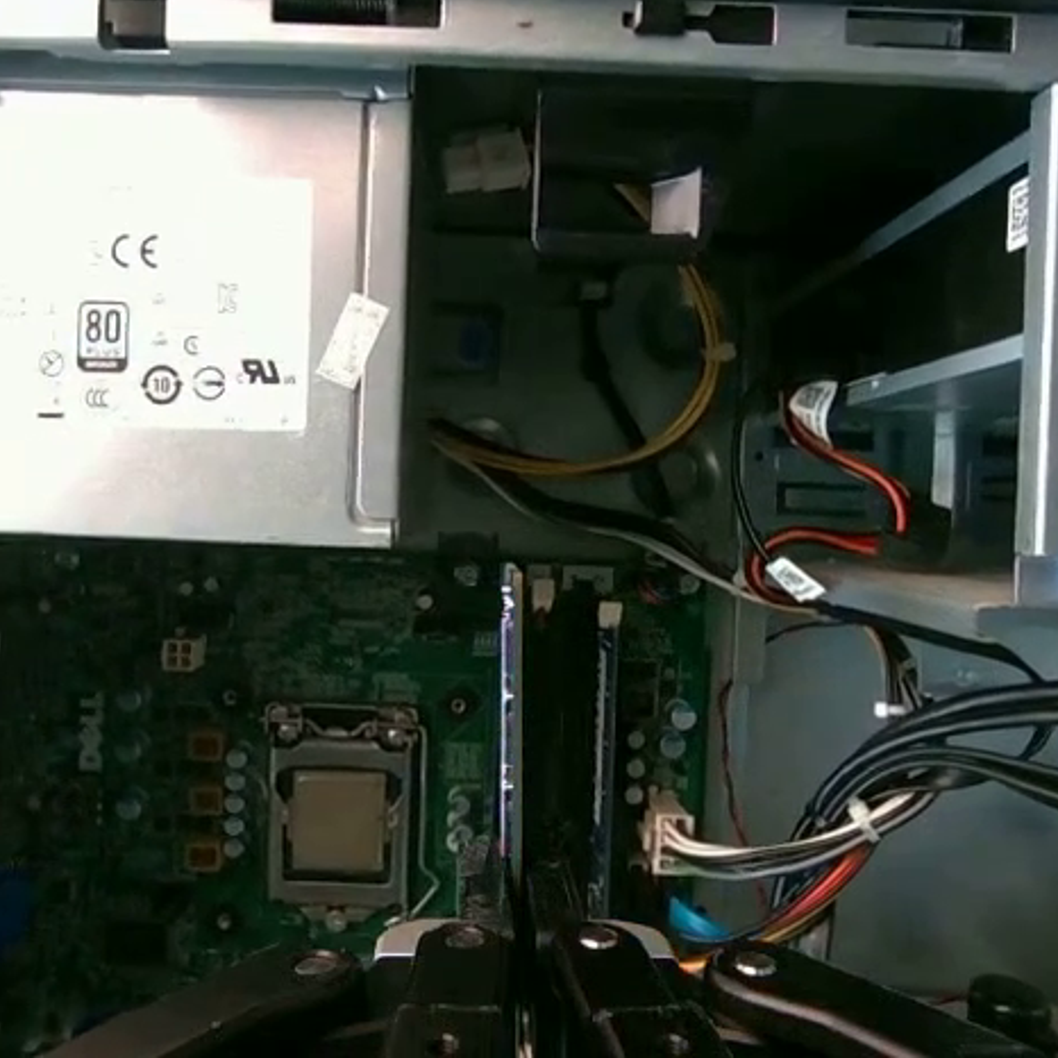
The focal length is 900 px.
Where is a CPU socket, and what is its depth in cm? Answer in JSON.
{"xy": [348, 768], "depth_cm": 29.1}
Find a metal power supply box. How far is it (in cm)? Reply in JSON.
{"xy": [35, 309], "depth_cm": 15.3}
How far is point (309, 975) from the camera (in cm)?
10.6
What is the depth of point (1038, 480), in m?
0.147
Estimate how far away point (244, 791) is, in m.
0.296
